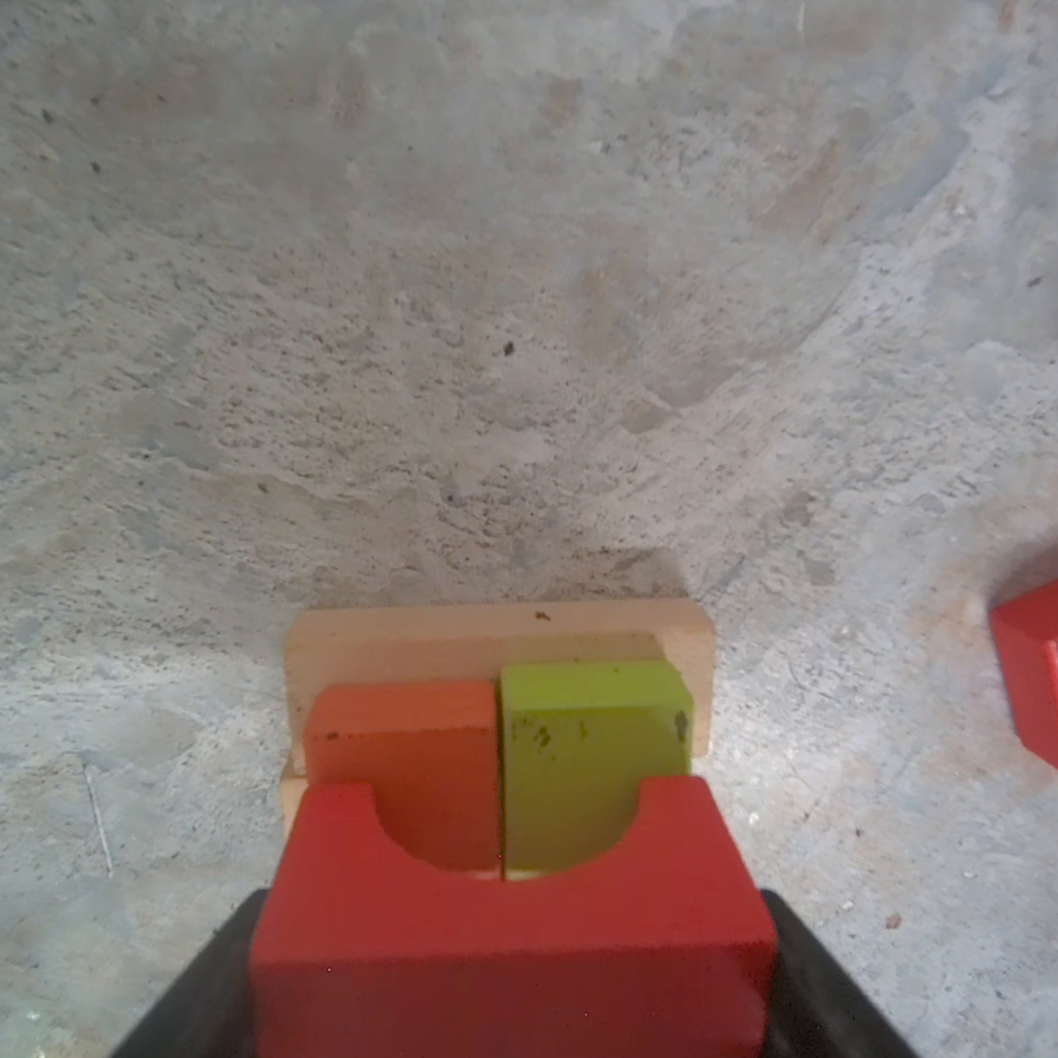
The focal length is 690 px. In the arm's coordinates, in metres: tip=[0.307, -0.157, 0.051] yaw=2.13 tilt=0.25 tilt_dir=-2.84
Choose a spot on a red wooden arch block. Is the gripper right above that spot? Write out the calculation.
Red wooden arch block: at (504, 917)
Where the gripper would land: (505, 925)
Gap right in the image ~ -0.001 m
Gap up in the image ~ 0.012 m
Image right, in the arm's axes = (cos(yaw), sin(yaw)) = (cos(2.13), sin(2.13)) = (-0.531, 0.848)
Image up, in the arm's axes = (-sin(yaw), cos(yaw)) = (-0.848, -0.531)
Move = gap right * image right + gap up * image up = -0.001 * (-0.531, 0.848) + 0.012 * (-0.848, -0.531) = (-0.010, -0.007) m
Target = tip + move = (0.307, -0.157) + (-0.010, -0.007) = (0.297, -0.164) m
Length of the move = sqrt((-0.010)**2 + (-0.007)**2) = 0.012 m
Lined up (within 0.02 m)? 0.012 < 0.02, so yes
